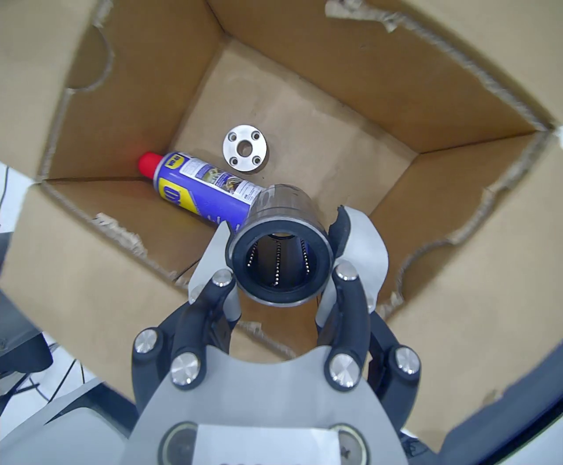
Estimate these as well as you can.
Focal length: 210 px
range to the short metal tube at pixel <281, 260>: 12 centimeters
sensor-to-point <454, 410> distance: 15 centimeters
viewer distance to point <284, 157>: 28 centimeters
distance from the short metal tube at pixel <281, 260> to point <422, 65>: 16 centimeters
sensor-to-point <351, 231> distance: 9 centimeters
point <141, 293> distance from lens: 16 centimeters
point <385, 173> depth estimate: 26 centimeters
